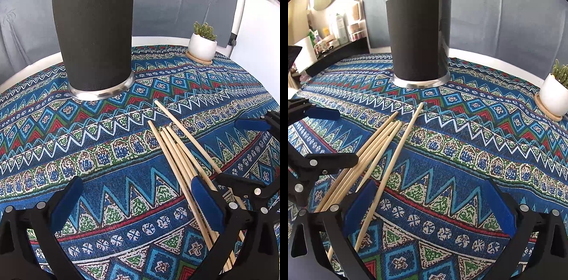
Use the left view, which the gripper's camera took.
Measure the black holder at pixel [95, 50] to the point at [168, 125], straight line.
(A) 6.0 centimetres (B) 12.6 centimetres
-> B
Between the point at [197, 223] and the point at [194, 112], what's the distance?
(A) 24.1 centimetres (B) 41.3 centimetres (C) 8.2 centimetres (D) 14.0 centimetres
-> D
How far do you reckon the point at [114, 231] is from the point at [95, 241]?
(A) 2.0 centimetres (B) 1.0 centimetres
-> A
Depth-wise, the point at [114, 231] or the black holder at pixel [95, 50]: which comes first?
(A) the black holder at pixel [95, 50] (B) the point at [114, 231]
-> B
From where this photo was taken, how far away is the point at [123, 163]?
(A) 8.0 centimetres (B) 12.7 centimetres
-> B
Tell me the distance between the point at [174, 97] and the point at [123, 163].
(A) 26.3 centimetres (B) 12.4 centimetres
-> B
